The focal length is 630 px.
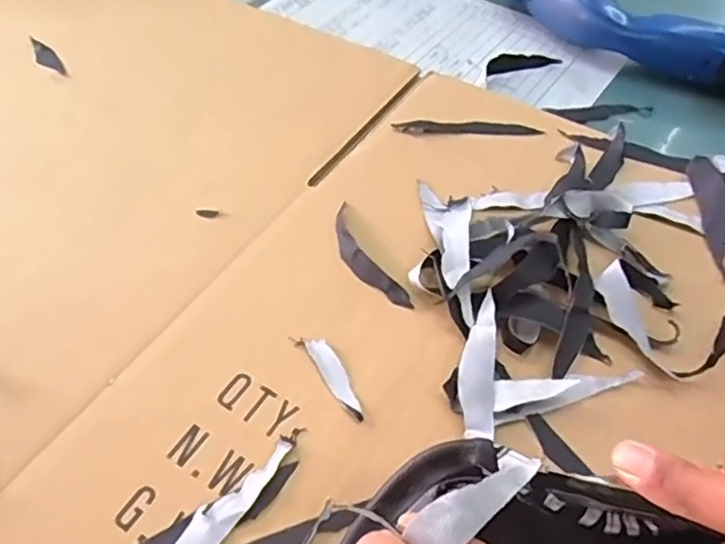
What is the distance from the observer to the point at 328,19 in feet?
1.814

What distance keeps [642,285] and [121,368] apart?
11.17 inches

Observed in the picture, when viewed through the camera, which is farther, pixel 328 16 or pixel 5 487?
pixel 328 16

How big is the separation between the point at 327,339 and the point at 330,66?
0.246 metres

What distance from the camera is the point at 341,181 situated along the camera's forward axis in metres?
0.405

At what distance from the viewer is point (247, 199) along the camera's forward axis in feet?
1.294

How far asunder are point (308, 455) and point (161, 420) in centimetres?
7.3

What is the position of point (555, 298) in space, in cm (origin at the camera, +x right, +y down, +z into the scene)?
(10.7, 1.5, 34.6)

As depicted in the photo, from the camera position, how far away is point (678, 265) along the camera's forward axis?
1.203ft

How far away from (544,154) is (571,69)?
0.440ft

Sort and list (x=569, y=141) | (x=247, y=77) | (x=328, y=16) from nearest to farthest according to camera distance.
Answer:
(x=569, y=141) < (x=247, y=77) < (x=328, y=16)

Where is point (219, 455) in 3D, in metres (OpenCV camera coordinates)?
(-0.067, 0.086, 0.293)

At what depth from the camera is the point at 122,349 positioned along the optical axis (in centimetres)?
33.3

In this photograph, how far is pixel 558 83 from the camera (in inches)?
19.90

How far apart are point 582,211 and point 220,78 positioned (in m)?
0.276

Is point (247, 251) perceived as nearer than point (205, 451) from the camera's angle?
No

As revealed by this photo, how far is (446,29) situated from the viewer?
54.4 cm

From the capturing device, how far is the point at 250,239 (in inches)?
14.86

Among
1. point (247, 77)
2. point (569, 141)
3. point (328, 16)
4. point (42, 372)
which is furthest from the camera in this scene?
point (328, 16)

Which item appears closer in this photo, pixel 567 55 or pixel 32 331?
pixel 32 331

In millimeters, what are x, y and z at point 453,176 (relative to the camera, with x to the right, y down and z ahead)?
(59, -62, 405)

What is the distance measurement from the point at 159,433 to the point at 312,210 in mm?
162

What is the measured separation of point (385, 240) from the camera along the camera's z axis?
372 millimetres
